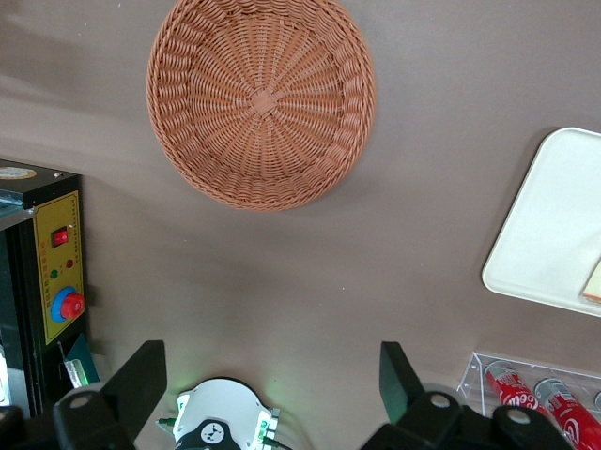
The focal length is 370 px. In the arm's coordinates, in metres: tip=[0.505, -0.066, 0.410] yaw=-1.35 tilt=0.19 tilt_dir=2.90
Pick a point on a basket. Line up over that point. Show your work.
Basket: pixel (262, 102)
Going straight down, the gripper lands at: (314, 181)
Offset right in the picture ≈ -0.075 m
Offset up in the picture ≈ 0.105 m
Picture right, in the arm's axes = (cos(yaw), sin(yaw)) = (cos(-1.35), sin(-1.35)) = (0.219, -0.976)
Picture up, in the arm's axes = (-sin(yaw), cos(yaw)) = (0.976, 0.219)
Move = offset right × picture right + offset up × picture up = -0.075 × (0.219, -0.976) + 0.105 × (0.976, 0.219) = (0.086, 0.096) m
New position = tip + move = (0.505, -0.066) + (0.086, 0.096) = (0.591, 0.030) m
Length of the move = √(0.086² + 0.096²) = 0.129 m
Lined up to begin with (within 0.02 m)? 0.129 ≥ 0.02, so no
